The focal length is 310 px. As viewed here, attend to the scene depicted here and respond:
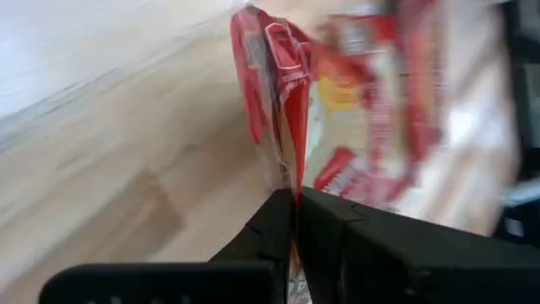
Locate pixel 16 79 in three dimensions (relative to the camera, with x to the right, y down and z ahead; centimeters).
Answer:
(-10.2, -2.9, 11.8)

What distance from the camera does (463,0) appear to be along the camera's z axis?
423 mm

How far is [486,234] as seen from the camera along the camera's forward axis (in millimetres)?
508

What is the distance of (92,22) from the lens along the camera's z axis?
0.135 m

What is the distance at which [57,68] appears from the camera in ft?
0.414

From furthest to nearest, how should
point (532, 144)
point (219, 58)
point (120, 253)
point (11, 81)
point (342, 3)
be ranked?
point (532, 144), point (342, 3), point (219, 58), point (120, 253), point (11, 81)

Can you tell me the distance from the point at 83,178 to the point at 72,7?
0.076 m

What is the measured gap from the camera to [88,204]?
13.6 centimetres

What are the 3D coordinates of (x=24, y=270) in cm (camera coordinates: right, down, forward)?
(-10.0, 4.9, 12.1)

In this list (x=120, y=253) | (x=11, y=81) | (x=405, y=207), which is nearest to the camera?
(x=11, y=81)

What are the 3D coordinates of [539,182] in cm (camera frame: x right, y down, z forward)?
(49.6, 5.5, 56.8)

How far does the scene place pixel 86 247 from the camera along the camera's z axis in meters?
0.135

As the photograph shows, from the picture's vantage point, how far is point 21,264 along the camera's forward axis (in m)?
0.120

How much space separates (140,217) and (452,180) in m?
0.409

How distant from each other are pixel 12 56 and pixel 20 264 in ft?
0.276

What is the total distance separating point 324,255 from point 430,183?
35.0 centimetres

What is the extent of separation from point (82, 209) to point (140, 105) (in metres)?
0.055

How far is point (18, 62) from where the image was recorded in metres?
0.118

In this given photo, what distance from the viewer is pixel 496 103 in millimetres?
529

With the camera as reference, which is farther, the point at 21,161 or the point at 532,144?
the point at 532,144

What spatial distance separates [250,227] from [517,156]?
74.7 centimetres

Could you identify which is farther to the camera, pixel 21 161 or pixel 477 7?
pixel 477 7

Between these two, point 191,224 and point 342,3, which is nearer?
point 191,224
